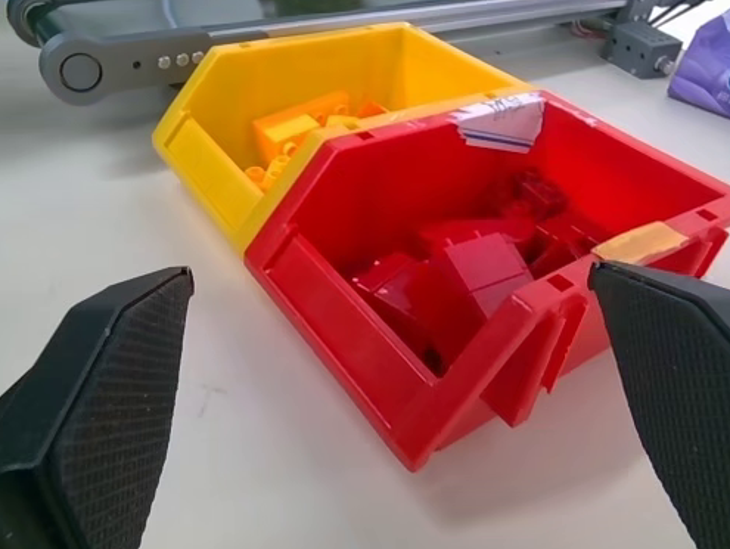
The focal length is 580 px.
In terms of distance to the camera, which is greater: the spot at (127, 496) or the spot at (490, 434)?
the spot at (490, 434)

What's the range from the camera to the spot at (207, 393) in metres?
0.228 metres

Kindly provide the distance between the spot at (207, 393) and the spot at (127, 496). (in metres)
0.162 metres

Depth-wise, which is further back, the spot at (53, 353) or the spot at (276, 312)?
the spot at (276, 312)

